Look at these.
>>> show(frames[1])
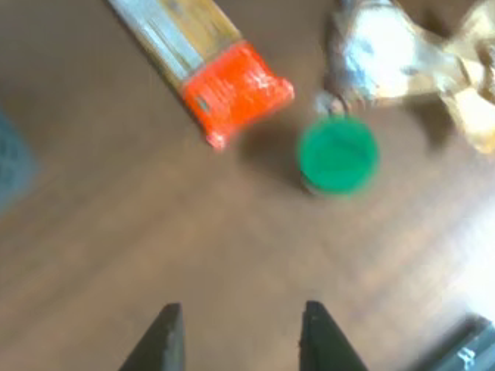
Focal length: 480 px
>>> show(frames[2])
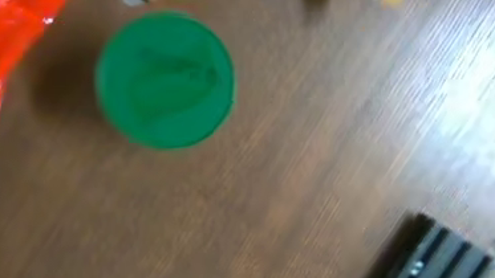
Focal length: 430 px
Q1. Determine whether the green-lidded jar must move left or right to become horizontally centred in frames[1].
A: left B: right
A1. A

